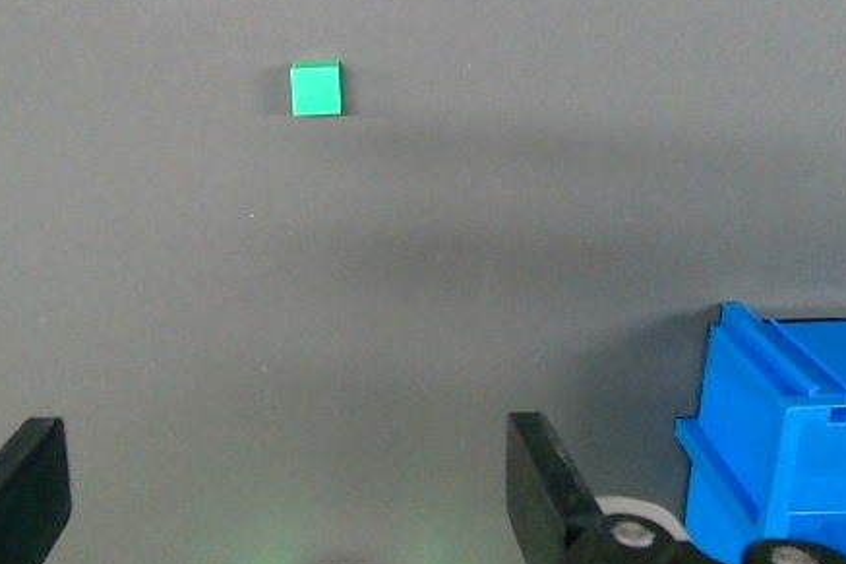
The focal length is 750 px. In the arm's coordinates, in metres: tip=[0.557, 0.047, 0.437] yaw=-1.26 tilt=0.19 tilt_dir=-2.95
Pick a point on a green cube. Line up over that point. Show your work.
Green cube: pixel (316, 80)
Where the gripper would land: (334, 111)
Gap right in the image: about -0.014 m
Gap up in the image: about 0.023 m
Image right, in the arm's axes = (cos(yaw), sin(yaw)) = (cos(-1.26), sin(-1.26)) = (0.306, -0.952)
Image up, in the arm's axes = (-sin(yaw), cos(yaw)) = (0.952, 0.306)
Move = gap right * image right + gap up * image up = -0.014 * (0.306, -0.952) + 0.023 * (0.952, 0.306) = (0.018, 0.020) m
New position = tip + move = (0.557, 0.047) + (0.018, 0.020) = (0.575, 0.067) m
Distance to move = sqrt(0.018^2 + 0.020^2) = 0.027 m
Lined up to begin with (within 0.02 m)? 0.027 >= 0.02, so no
